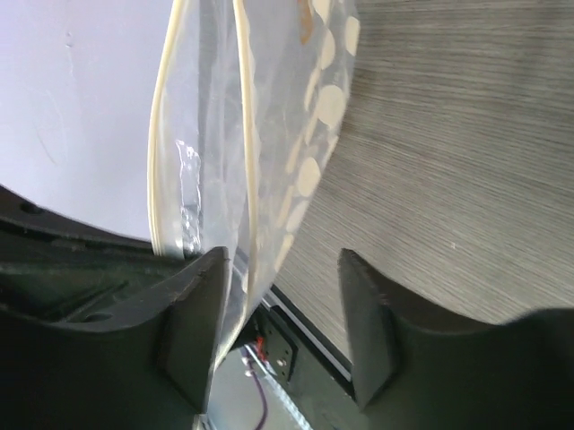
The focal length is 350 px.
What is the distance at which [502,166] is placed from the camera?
213 millimetres

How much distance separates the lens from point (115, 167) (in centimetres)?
60.9

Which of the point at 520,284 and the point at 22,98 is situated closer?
the point at 520,284

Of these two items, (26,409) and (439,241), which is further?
(439,241)

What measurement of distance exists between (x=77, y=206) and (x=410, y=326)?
663mm

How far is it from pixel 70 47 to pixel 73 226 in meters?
0.476

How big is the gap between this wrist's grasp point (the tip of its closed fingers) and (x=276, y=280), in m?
0.319

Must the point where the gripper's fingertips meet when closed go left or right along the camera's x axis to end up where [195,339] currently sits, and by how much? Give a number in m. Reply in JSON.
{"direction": "left", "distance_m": 0.024}

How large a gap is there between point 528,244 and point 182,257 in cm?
19.8

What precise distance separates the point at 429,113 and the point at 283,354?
1.144ft

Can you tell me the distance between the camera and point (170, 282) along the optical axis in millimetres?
102

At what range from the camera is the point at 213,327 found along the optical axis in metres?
0.127

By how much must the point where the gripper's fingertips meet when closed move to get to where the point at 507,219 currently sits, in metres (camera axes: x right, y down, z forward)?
(0.138, -0.015, 0.066)

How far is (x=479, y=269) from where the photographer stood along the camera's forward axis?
23.5 cm

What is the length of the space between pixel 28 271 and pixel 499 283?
25.5 cm

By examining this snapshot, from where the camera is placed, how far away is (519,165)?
0.205 metres

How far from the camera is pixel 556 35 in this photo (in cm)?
18.1

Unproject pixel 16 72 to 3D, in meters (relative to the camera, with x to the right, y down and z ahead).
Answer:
(-0.375, -0.197, 0.480)

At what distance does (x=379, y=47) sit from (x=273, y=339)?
372 millimetres

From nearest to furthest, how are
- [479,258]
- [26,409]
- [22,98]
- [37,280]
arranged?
[26,409] → [37,280] → [479,258] → [22,98]

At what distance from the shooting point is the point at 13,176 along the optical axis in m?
0.531

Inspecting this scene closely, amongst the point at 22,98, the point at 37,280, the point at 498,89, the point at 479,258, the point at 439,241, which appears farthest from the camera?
the point at 22,98

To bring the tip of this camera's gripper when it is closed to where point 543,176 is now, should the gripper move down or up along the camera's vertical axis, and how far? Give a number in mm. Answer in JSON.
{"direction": "up", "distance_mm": 39}

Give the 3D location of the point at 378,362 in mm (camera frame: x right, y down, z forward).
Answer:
(23, 38, 89)

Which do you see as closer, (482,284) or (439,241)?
(482,284)

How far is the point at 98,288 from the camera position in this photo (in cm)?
15.0

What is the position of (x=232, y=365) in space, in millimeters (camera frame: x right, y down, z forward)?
(-102, 277, 639)
